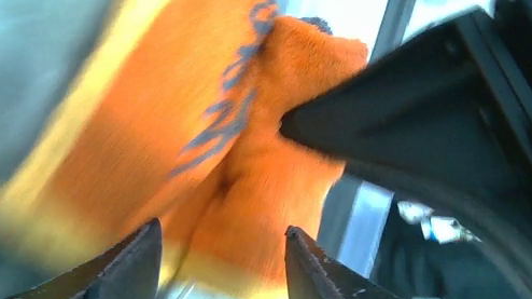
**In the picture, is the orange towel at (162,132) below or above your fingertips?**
above

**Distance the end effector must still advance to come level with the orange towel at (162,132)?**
0.7 in

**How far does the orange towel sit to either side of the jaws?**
left 0.7 in

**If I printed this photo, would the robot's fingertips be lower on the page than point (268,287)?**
no

